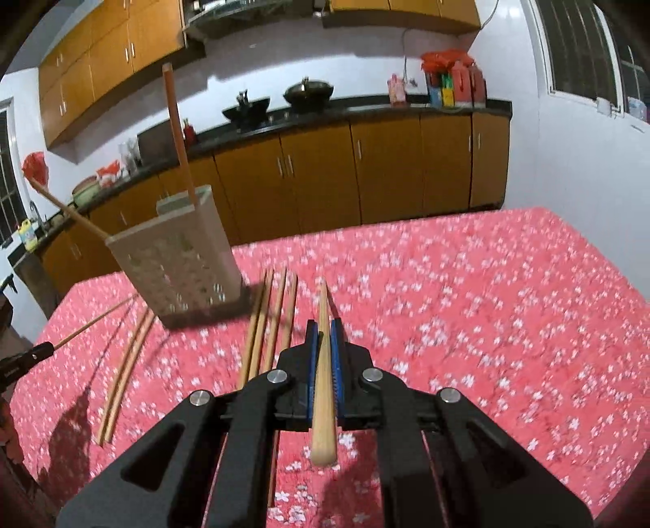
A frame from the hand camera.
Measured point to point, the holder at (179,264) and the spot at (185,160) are 11.3cm apart.
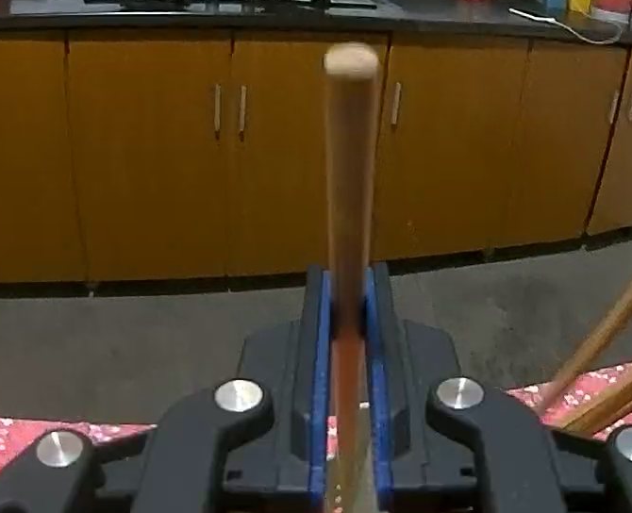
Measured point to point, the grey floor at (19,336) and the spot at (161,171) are 57.0cm apart.
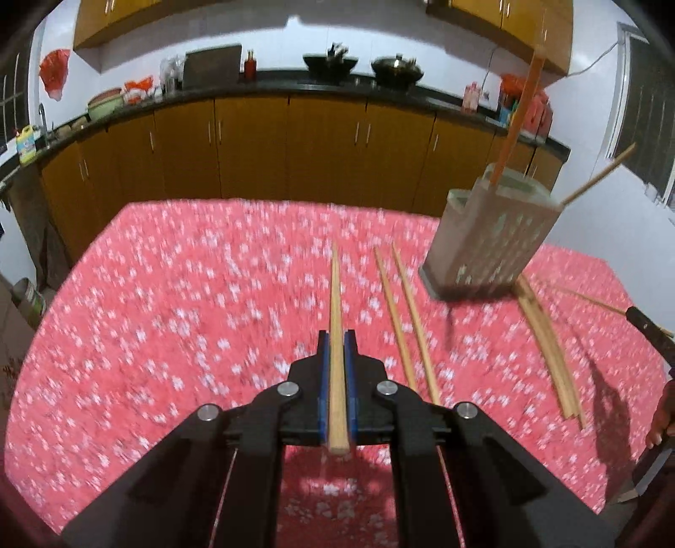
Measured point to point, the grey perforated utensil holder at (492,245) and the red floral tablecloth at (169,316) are 32.8cm apart.
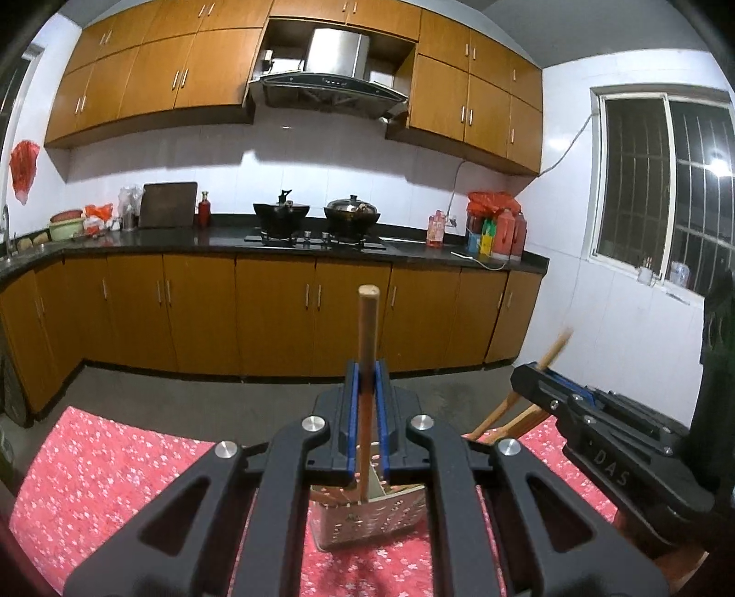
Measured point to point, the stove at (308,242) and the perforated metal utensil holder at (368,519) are 130.0cm apart.
